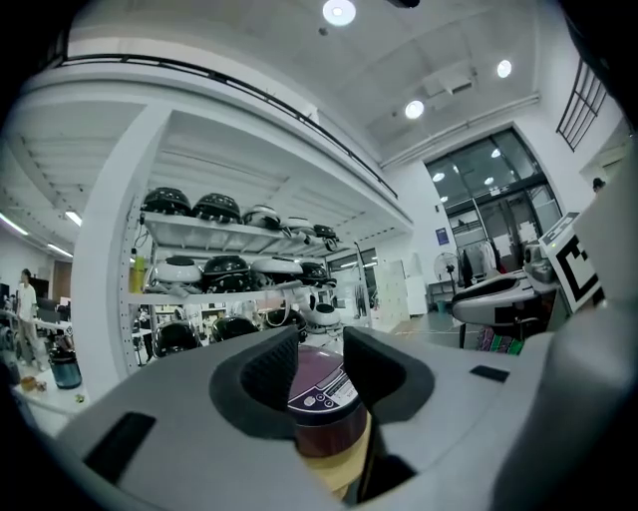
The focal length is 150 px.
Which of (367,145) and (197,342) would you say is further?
(367,145)

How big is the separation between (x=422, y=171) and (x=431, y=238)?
7.327 ft

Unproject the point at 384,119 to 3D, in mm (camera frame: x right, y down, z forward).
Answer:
(1897, -3973, 3444)

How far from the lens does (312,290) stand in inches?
45.10

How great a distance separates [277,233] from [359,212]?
2.59 m

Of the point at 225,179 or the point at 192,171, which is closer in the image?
the point at 192,171

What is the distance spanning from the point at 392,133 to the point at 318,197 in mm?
4075

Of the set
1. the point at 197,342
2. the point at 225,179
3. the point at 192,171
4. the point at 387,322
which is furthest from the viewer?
the point at 387,322

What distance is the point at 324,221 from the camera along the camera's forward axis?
339.7 centimetres

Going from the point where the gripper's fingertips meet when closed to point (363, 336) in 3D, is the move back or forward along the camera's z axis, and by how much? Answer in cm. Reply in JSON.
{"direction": "back", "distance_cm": 1.8}

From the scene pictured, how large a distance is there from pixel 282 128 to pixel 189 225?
4.075 feet

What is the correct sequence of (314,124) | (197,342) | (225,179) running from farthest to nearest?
(314,124)
(225,179)
(197,342)

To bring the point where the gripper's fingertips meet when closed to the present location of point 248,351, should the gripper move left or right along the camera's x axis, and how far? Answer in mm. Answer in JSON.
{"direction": "left", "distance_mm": 47}

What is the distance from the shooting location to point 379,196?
8.490 ft

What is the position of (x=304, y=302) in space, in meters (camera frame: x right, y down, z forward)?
(-0.114, 0.357, 1.029)

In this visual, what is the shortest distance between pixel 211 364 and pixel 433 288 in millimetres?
4963

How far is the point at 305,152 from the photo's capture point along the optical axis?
54.48 inches

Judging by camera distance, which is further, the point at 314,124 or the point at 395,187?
the point at 395,187

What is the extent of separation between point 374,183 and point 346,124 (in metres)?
2.31

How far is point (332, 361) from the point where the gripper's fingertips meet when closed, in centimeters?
33.8

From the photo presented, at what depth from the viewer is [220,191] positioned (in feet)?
5.99

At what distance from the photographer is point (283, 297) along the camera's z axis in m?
0.95

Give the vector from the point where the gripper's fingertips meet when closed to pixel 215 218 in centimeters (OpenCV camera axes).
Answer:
(-60.9, -24.9, 64.6)

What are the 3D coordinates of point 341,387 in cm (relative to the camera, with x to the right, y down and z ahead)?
(4.3, 27.9, 24.8)

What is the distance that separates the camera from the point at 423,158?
12.900 feet

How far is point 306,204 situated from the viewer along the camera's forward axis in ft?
8.62

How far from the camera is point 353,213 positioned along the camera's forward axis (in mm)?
3255
